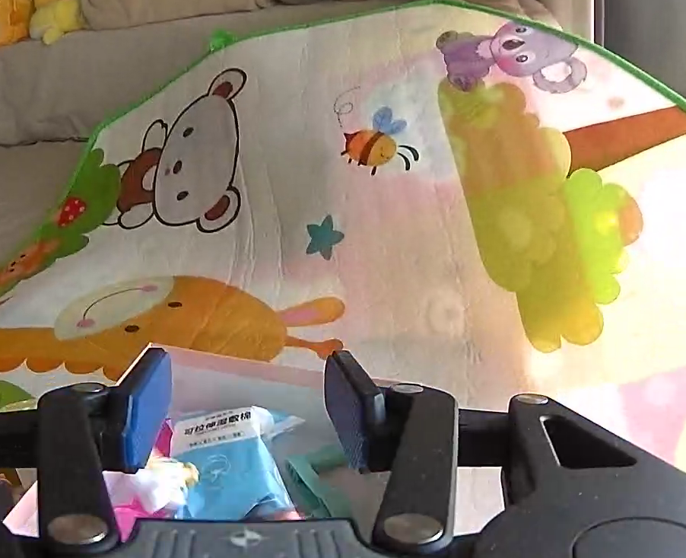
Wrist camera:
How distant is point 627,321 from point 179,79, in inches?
Approximately 26.3 in.
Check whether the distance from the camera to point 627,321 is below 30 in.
Yep.
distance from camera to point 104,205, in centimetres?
Approximately 79.1 cm.
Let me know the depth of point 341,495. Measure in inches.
Approximately 13.2 in.
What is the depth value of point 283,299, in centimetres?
Approximately 57.2 cm.
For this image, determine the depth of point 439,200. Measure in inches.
Approximately 20.4 in.
